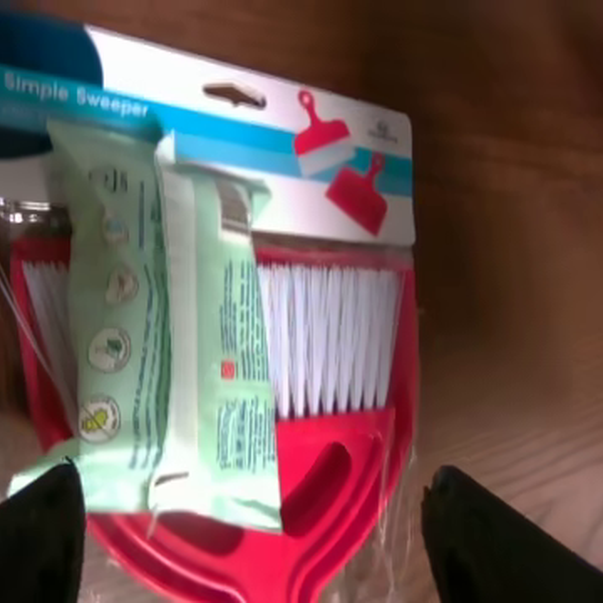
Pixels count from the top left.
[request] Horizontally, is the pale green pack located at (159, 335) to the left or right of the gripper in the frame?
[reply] Left.
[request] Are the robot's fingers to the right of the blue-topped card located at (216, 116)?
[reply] Yep.
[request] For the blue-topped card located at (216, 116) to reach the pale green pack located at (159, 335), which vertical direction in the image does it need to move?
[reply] Down.
